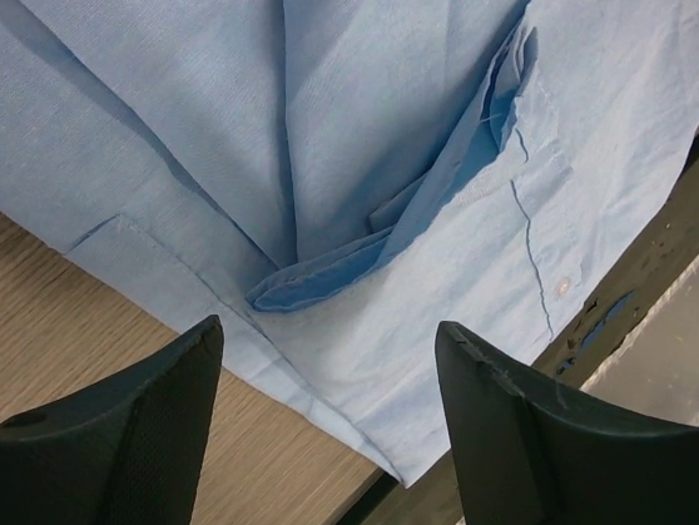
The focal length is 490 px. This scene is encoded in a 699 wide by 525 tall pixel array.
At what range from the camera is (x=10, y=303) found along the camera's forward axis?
146 millimetres

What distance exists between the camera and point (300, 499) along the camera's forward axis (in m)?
0.263

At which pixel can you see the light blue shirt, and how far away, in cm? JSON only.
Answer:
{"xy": [356, 114], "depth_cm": 16.3}

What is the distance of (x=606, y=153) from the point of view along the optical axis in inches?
9.30

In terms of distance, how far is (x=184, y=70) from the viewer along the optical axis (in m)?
0.142

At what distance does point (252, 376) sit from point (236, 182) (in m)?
0.085

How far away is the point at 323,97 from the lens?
15.6 cm

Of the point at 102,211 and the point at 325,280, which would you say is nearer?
the point at 102,211

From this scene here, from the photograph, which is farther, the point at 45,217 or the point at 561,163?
the point at 561,163

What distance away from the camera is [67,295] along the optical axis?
6.06 inches

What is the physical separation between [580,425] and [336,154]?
0.395 ft

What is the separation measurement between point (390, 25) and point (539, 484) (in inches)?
5.30

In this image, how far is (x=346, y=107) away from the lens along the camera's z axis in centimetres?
16.0

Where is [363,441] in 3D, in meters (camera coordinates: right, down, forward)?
(0.008, 0.095, 0.260)

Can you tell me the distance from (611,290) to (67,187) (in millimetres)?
355

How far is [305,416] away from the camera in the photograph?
0.238 m

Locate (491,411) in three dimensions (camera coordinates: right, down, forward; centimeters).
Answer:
(2.8, 3.0, 9.8)

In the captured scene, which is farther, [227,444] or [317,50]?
[227,444]
